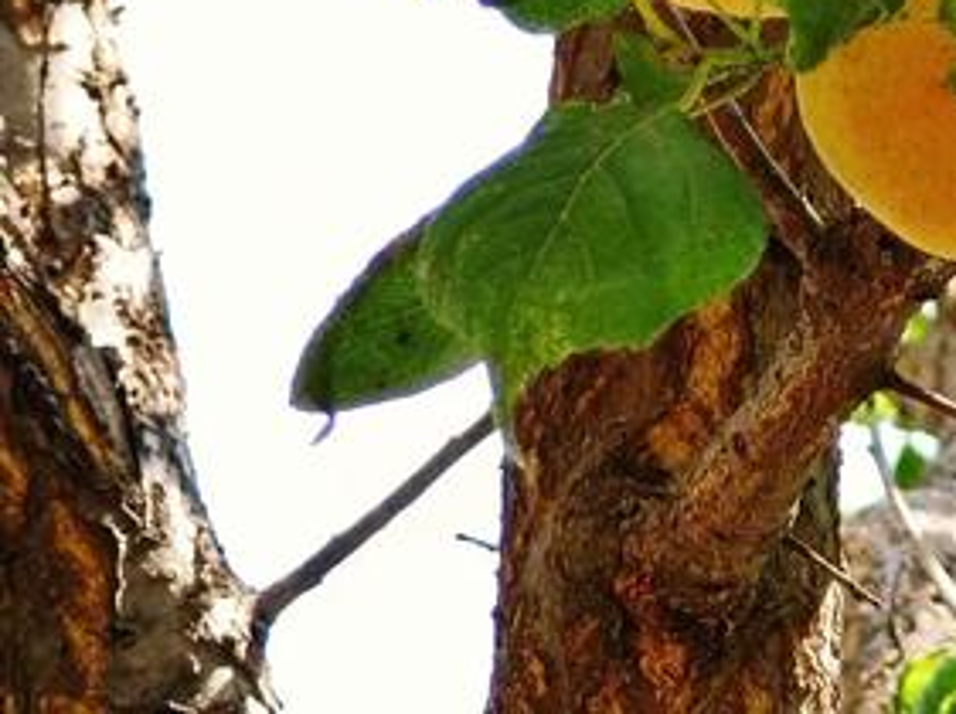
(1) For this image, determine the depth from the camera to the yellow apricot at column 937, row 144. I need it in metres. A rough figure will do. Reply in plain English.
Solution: The depth of the yellow apricot at column 937, row 144 is 0.64 m.
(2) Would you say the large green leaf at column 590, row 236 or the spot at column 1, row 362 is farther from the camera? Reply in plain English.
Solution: Of the pair the large green leaf at column 590, row 236 and the spot at column 1, row 362, the one farther out is the spot at column 1, row 362.
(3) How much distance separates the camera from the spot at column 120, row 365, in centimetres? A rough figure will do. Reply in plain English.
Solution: Relative to the camera, the spot at column 120, row 365 sits at a depth of 95 cm.
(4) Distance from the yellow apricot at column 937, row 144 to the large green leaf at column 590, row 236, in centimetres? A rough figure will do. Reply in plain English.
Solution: A straight line from the large green leaf at column 590, row 236 to the yellow apricot at column 937, row 144 would be 6 cm long.
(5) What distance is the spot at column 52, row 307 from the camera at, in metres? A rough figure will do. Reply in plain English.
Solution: Relative to the camera, the spot at column 52, row 307 sits at a depth of 0.94 m.
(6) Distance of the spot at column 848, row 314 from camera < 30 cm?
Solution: No.
